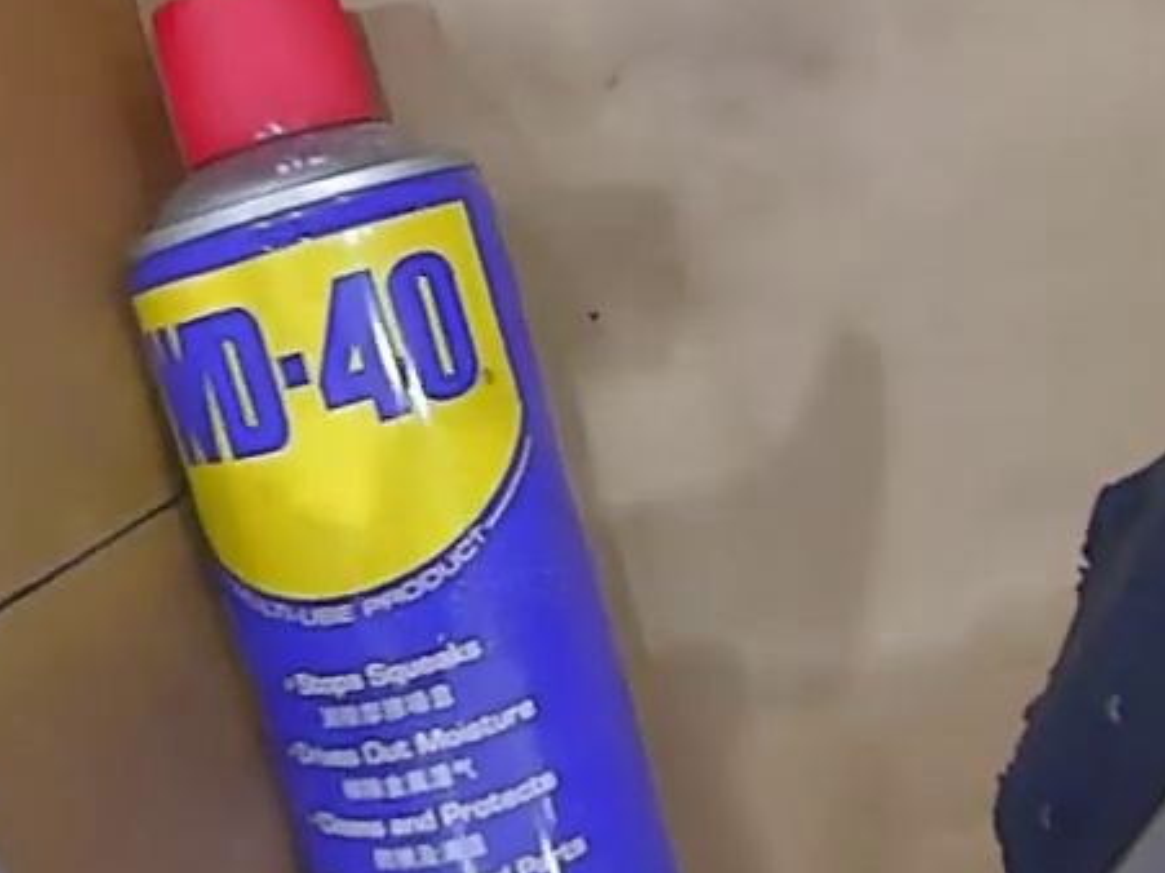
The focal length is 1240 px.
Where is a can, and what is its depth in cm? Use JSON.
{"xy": [409, 641], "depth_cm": 19.4}
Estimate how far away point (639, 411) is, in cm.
24.4
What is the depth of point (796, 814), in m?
0.252
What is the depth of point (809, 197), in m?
0.231
